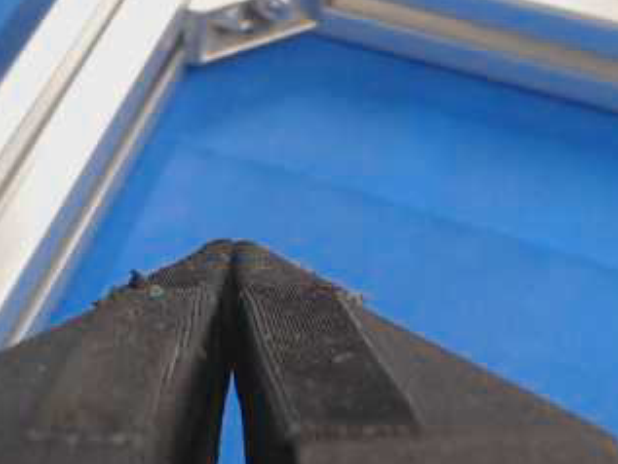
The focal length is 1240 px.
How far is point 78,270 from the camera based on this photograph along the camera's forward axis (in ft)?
0.918

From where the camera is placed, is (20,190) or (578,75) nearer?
(20,190)

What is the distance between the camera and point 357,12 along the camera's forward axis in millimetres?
335

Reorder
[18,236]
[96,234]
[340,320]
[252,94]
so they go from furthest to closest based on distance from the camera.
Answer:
[252,94]
[96,234]
[18,236]
[340,320]

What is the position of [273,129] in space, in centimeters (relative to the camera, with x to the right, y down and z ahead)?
(-0.9, -2.6, 31.7)

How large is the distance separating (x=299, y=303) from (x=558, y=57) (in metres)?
0.226

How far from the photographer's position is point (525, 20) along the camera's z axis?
0.326 m

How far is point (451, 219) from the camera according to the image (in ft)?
0.997

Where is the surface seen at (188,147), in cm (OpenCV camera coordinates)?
(-3.0, -2.1, 30.9)

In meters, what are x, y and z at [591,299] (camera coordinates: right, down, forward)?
(0.065, 0.016, 0.293)

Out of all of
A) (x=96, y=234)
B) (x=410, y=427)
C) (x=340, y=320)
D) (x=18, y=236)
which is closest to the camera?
(x=410, y=427)

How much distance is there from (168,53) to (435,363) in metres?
0.232

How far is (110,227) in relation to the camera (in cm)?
28.9

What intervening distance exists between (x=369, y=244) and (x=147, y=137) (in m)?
0.062

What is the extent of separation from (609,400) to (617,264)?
4.0 centimetres

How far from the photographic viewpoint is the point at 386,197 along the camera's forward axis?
306mm

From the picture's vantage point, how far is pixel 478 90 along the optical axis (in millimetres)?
335

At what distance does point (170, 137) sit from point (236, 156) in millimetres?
18

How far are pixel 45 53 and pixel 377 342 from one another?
0.675ft

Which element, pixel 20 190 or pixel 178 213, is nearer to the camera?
pixel 20 190

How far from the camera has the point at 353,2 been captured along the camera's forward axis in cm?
33.6

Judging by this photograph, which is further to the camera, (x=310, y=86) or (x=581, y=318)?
(x=310, y=86)

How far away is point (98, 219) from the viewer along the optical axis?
28.7 cm
